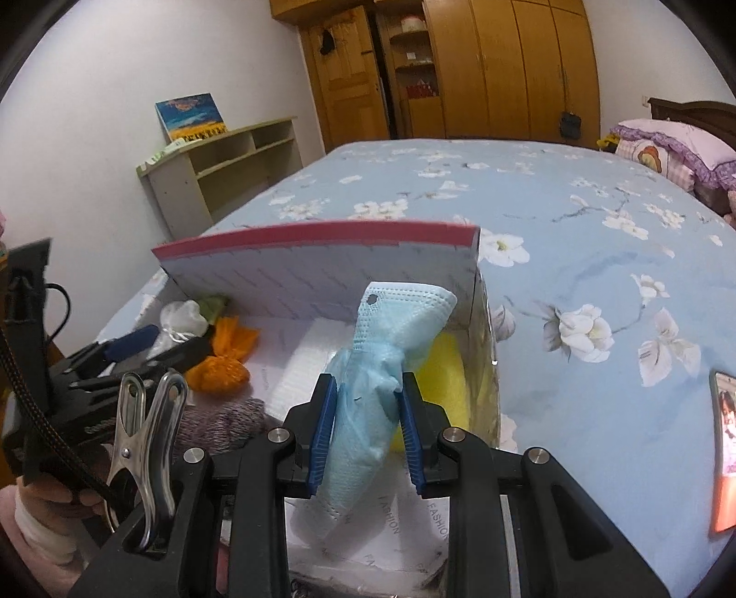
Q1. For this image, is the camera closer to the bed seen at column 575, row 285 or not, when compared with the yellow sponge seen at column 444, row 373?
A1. Nope

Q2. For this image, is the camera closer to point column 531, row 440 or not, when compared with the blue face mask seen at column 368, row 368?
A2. Nope

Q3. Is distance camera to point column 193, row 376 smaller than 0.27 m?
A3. Yep

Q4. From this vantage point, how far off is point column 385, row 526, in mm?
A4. 115 mm

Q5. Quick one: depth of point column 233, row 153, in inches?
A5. 54.6 in

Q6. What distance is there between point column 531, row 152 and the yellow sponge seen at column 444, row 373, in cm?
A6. 95.8 cm

